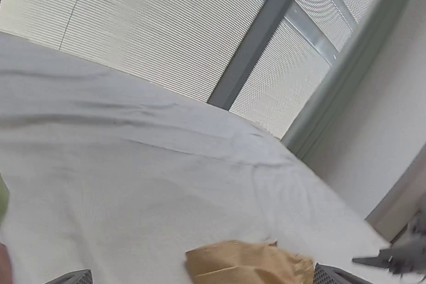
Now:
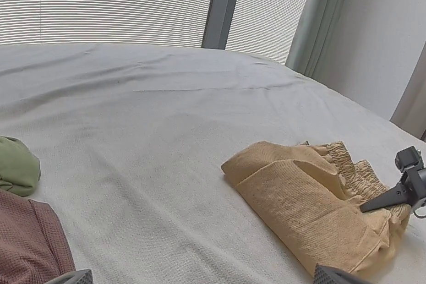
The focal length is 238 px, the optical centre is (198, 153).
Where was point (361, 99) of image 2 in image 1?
[344, 189]
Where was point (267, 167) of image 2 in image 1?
[230, 270]
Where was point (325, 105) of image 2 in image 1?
[308, 195]
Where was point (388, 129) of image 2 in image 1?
[361, 231]
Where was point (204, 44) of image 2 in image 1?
[211, 99]
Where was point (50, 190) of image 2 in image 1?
[11, 230]
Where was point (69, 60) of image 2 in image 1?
[77, 79]
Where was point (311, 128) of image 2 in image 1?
[287, 221]
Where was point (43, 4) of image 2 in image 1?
[73, 11]
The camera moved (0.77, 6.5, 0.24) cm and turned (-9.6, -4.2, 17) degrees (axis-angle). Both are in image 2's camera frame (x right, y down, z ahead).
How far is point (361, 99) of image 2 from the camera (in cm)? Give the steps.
In image 1: (344, 189)
Lens distortion: too large to triangulate
Estimated depth ≈ 171.9 cm
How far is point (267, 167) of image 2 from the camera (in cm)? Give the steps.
In image 1: (230, 270)
Lens distortion: too large to triangulate
Estimated depth ≈ 31.7 cm
